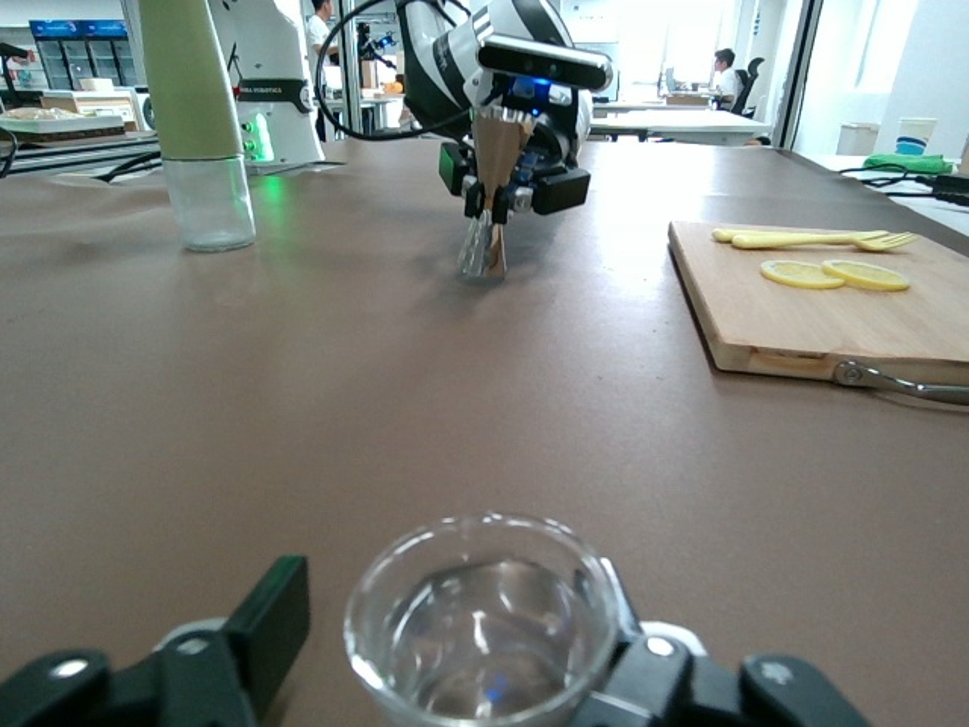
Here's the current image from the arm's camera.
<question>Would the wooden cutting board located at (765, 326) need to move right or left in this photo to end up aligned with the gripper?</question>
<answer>Left.</answer>
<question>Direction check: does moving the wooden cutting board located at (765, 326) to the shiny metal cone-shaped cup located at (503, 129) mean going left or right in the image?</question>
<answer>Left.</answer>
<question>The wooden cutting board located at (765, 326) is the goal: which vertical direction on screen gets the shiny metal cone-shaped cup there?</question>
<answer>Down.</answer>
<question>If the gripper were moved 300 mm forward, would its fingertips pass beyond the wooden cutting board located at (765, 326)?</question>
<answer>Yes.</answer>
